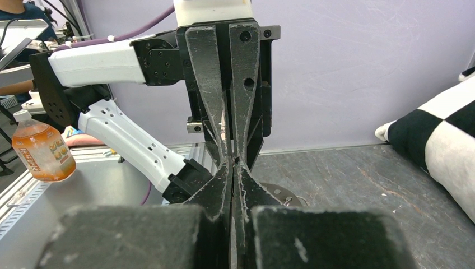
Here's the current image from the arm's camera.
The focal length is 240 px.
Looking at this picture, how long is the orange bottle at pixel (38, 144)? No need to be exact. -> about 0.20 m
